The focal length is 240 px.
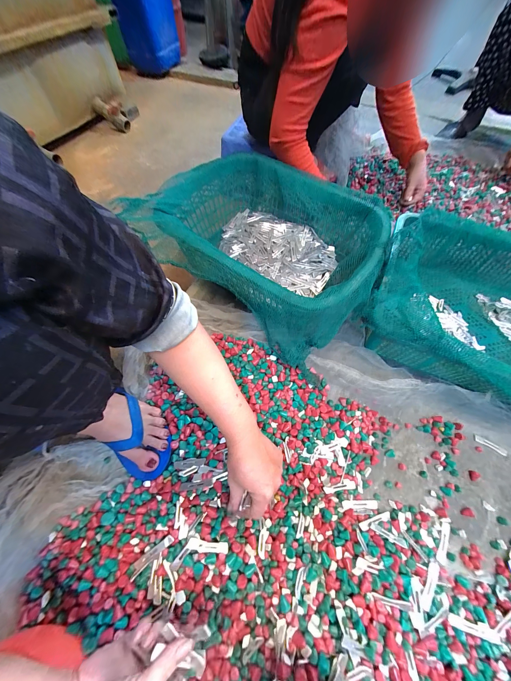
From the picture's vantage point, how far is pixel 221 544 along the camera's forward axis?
350 mm

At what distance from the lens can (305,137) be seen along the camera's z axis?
0.611 metres

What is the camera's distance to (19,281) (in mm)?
129

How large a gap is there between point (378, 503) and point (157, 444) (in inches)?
15.64

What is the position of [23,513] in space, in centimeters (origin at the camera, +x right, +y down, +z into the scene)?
(-38.6, 28.8, 39.7)

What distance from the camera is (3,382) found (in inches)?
5.56

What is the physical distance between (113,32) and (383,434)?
2.543 metres

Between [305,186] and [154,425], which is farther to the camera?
[305,186]

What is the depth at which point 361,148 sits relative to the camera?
0.976 meters

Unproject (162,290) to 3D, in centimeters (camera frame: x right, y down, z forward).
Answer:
(-10.3, -5.5, 26.4)

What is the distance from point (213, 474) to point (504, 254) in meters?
0.830

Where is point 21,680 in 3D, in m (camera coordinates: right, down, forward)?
(-0.205, 0.298, 0.209)

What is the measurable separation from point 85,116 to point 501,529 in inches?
83.88

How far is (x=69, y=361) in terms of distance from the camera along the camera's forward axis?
0.603 ft

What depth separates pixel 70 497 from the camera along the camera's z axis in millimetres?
391

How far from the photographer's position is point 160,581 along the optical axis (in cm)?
35.3

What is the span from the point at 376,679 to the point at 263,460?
28.4cm

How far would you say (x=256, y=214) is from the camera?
0.663 metres

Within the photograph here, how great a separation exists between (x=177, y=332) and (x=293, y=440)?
28.7cm

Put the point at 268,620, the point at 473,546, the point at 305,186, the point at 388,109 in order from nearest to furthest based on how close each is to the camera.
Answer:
the point at 268,620 < the point at 473,546 < the point at 305,186 < the point at 388,109

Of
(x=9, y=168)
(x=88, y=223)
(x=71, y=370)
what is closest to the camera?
(x=9, y=168)

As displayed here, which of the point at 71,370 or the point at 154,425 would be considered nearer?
the point at 71,370

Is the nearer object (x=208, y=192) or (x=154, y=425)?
(x=154, y=425)
